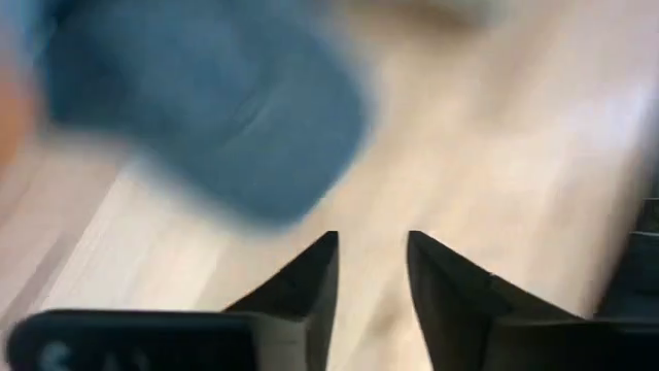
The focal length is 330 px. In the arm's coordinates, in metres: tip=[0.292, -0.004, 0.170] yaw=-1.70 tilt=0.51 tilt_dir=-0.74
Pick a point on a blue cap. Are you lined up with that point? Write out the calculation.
Blue cap: at (207, 114)
Spot straight below the gripper: (280, 224)
Gap right in the picture ≈ -0.059 m
Gap up in the picture ≈ 0.084 m
Picture right, in the arm's axes = (cos(yaw), sin(yaw)) = (cos(-1.70), sin(-1.70)) = (-0.129, -0.992)
Picture up, in the arm's axes = (-sin(yaw), cos(yaw)) = (0.992, -0.129)
Move = gap right · picture right + gap up · picture up = -0.059 · (-0.129, -0.992) + 0.084 · (0.992, -0.129) = (0.091, 0.048) m
Goal = tip + move = (0.292, -0.004) + (0.091, 0.048) = (0.383, 0.044) m
Length of the move = √(0.091² + 0.048²) = 0.103 m
Lined up (within 0.02 m)? 0.103 ≥ 0.02, so no
